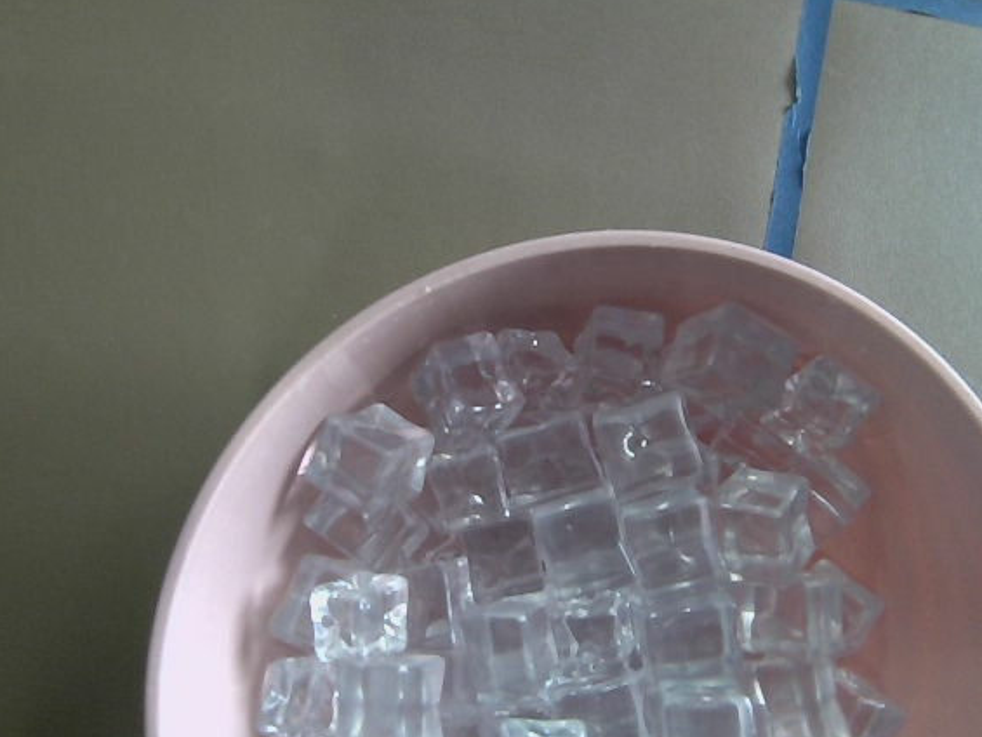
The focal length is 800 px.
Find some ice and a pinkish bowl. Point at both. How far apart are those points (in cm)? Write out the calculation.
Ice: at (388, 725), depth: about 20.2 cm
Pinkish bowl: at (949, 539), depth: about 20.3 cm
Gap in the image plane: about 14.9 cm
Depth gap = 20.3 - 20.2 = 0.1 cm
Straight-line distance = sqrt(gap in the image plane^2 + depth gap^2) = sqrt(14.9^2 + 0.1^2) = 14.9 cm
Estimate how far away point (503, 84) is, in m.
0.268
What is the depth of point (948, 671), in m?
0.210
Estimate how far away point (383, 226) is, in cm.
26.6
